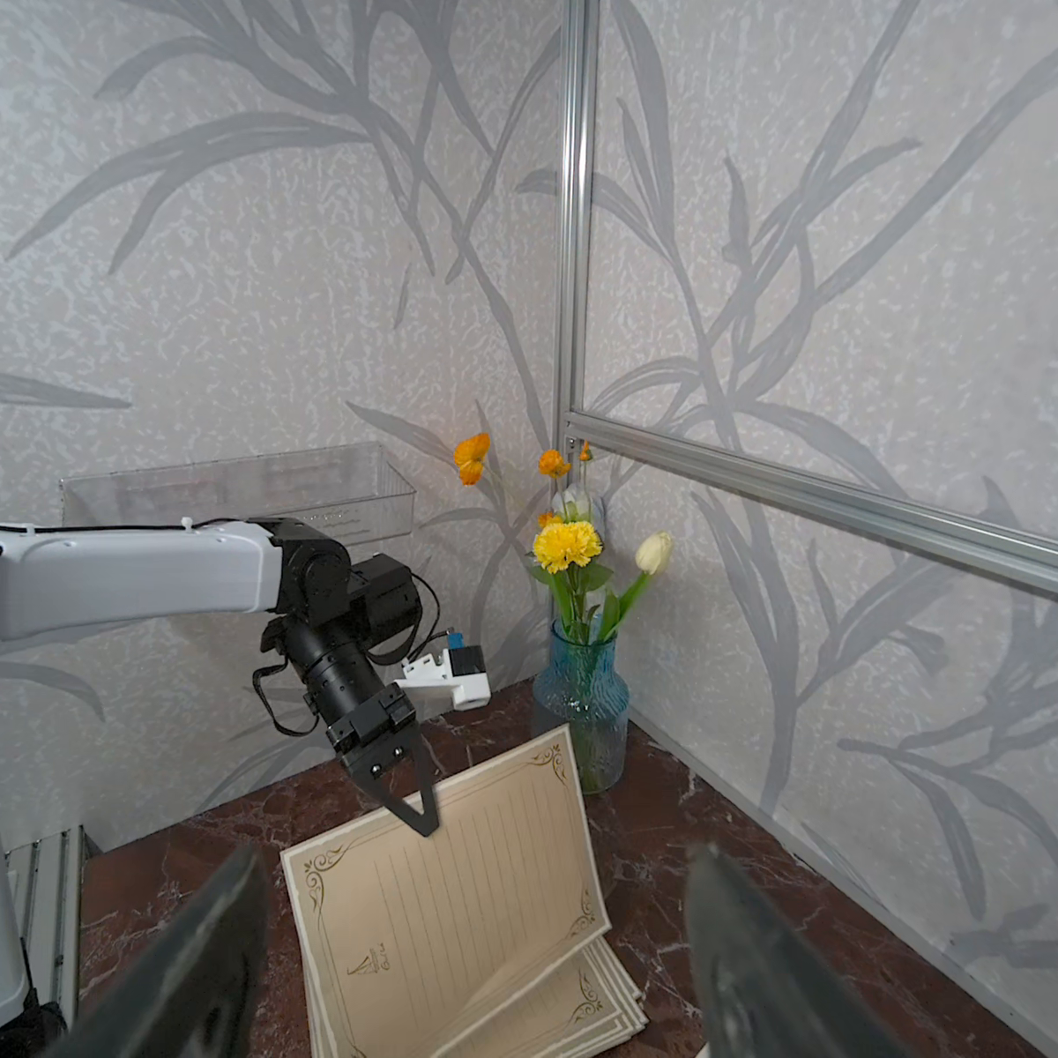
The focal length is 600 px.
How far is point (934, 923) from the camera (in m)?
0.596
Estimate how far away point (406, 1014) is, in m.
0.469
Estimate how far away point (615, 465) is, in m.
0.848
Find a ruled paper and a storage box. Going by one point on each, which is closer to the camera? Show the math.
Ruled paper: at (435, 923), depth ≈ 48.4 cm
Storage box: at (219, 490), depth ≈ 68.0 cm
Depths: 48.4 < 68.0
Closer to the camera: ruled paper
